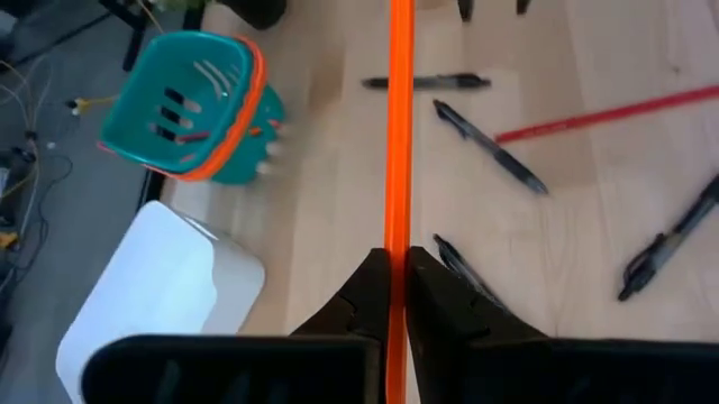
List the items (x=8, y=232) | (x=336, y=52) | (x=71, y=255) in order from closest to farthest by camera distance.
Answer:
(x=336, y=52) → (x=71, y=255) → (x=8, y=232)

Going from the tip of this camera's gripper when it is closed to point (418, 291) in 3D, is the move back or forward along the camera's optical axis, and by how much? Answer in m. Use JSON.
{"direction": "back", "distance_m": 0.027}

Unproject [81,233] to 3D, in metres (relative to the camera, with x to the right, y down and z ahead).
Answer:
(-1.761, 0.172, 2.254)

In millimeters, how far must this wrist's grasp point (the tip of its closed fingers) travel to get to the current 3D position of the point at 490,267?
207

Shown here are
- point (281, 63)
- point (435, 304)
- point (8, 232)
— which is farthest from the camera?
point (8, 232)

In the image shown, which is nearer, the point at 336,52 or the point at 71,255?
the point at 336,52

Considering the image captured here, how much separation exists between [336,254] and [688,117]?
30.4 centimetres

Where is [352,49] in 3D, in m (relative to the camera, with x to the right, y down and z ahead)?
(-0.013, -0.191, 0.442)

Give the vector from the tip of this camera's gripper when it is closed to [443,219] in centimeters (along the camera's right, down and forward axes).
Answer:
(6.1, -0.8, 21.3)

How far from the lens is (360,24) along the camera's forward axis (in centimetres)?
45.0

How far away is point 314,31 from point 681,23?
38.5 cm

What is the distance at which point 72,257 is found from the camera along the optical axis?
7.260 feet

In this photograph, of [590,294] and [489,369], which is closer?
[489,369]

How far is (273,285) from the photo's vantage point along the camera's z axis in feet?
1.251

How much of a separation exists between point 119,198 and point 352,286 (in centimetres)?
258.2

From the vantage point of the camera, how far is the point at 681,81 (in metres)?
0.275

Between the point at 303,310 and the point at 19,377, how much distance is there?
8.783 ft

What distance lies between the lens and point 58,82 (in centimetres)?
321.6

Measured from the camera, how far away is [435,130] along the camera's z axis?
355 mm

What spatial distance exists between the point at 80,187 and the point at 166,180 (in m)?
2.531

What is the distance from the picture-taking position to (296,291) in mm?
367

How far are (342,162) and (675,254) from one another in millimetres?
289

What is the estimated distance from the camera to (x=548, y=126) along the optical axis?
0.306m

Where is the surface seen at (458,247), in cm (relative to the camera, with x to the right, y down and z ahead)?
(8.1, 3.5, 30.8)

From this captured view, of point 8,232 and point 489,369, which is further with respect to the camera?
point 8,232

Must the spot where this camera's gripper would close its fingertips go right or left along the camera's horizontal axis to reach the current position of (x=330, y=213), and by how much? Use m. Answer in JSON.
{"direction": "left", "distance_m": 0.043}

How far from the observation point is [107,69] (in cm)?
287.1
